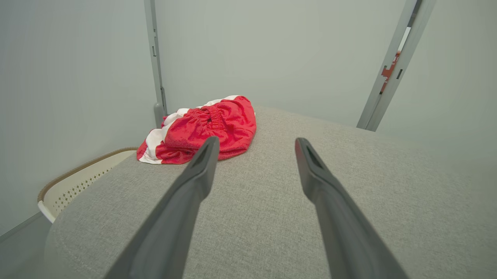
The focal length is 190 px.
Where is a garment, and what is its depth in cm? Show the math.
Position in the image: (223, 119)
Endpoints: (137, 151), (255, 120)
Size in the image = sqrt((255 - 137)^2 + (151 - 120)^2) = 122 px
Physical size ≈ 22.9 cm
Depth = focal length * physical size / size in the image = 190 * 22.9 / 122 = 35.7 cm
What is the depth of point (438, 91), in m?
0.637
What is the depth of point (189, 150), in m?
0.301
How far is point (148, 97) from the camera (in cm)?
72.3
